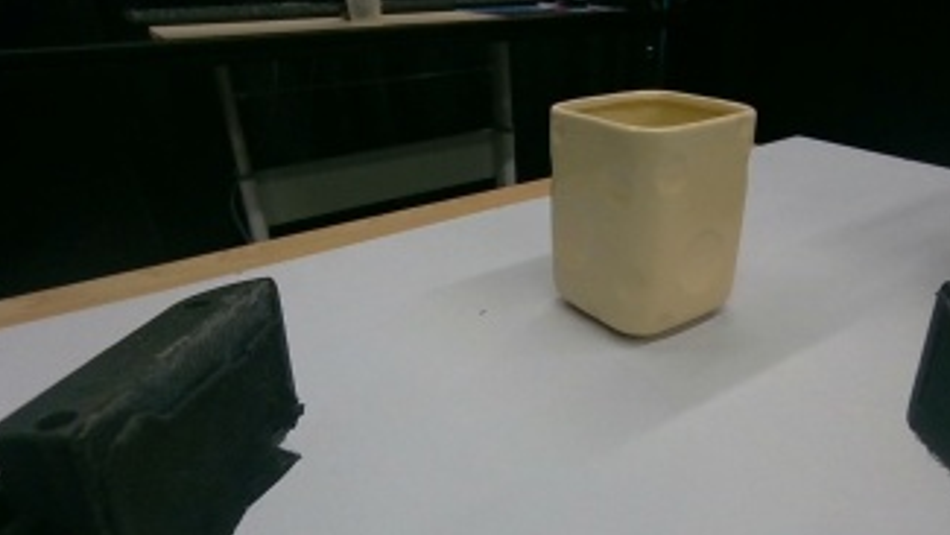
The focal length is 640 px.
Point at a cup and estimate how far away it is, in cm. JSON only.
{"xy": [650, 147], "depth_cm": 27.7}
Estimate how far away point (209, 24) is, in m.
1.193
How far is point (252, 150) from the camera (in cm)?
156.5
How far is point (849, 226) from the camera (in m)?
0.475
